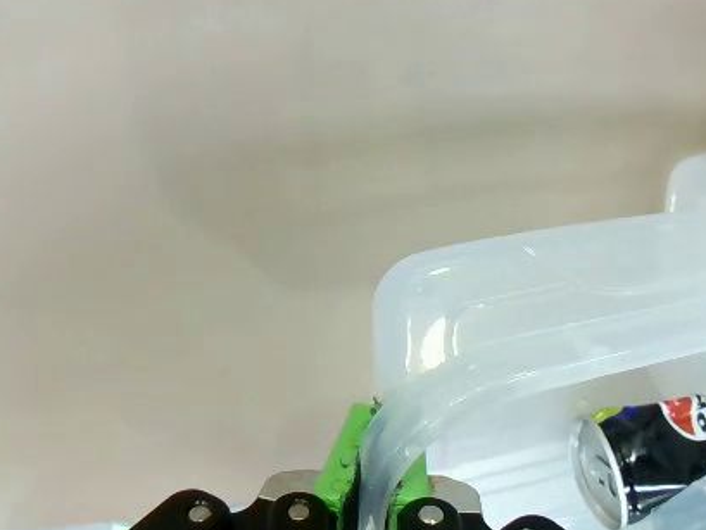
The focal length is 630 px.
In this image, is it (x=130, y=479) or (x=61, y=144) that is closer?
(x=61, y=144)

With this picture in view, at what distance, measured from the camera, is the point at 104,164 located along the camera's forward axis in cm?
30.5

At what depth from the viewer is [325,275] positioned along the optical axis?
0.351 meters

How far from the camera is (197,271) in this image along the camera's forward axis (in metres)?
0.337

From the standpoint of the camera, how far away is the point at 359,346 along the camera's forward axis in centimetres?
37.3

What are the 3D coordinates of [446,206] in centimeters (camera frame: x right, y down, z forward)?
(5.2, -3.3, 34.5)

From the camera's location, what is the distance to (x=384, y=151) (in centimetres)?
32.7

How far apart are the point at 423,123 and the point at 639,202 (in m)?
0.152

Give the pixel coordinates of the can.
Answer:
(689, 434)

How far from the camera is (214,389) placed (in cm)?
37.0

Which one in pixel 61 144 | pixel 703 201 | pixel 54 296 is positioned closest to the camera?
pixel 61 144

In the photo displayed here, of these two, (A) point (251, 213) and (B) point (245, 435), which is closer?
(A) point (251, 213)

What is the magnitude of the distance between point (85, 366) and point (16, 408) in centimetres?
6.2

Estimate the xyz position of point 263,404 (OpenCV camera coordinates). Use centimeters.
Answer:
(-5.6, 8.7, 38.0)

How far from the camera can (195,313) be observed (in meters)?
0.347

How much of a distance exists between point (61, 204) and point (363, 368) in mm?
202

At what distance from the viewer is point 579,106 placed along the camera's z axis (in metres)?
0.332

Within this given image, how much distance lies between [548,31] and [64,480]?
0.415m
